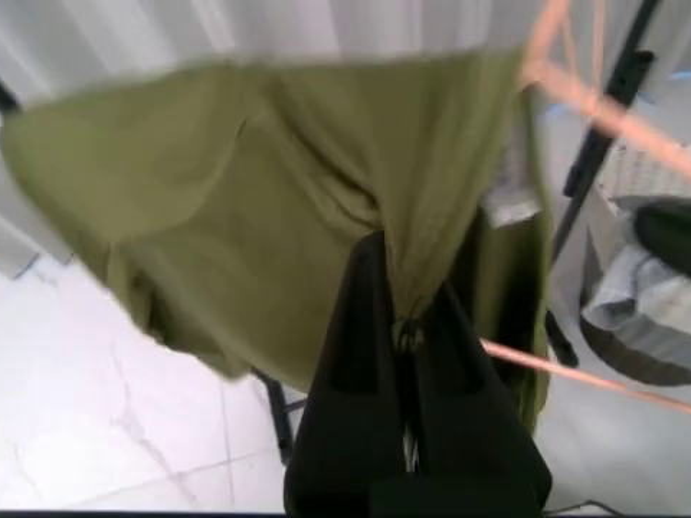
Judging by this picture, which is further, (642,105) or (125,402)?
(642,105)

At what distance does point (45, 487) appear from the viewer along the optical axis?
1.165 metres

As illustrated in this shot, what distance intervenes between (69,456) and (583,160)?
137.7 cm

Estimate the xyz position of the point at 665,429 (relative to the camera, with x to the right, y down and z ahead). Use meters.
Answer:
(0.725, 0.386, 1.034)

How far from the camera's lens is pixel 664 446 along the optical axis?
1.017 metres

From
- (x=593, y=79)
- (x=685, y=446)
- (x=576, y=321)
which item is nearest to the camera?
(x=685, y=446)

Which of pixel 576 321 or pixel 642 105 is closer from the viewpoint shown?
pixel 576 321

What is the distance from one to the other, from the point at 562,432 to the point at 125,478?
1064 mm

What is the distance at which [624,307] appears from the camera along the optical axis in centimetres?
77.6

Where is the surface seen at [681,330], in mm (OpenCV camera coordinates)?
(606, 128, 825)

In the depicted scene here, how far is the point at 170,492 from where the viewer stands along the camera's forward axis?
1116 millimetres

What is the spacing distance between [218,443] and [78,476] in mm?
369

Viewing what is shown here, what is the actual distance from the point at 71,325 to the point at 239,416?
2.066 ft

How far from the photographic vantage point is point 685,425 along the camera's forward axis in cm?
103.1

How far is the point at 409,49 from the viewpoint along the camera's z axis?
1.180 m

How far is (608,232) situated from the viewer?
33.49 inches

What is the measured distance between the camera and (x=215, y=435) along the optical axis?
46.23 inches

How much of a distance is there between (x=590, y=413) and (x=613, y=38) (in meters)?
1.027

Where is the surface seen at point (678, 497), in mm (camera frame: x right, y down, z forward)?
(706, 505, 966)

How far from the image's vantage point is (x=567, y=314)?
119.4 cm

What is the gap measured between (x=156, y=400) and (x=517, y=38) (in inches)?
54.45

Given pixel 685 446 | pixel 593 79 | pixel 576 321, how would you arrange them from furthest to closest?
pixel 593 79 > pixel 576 321 > pixel 685 446
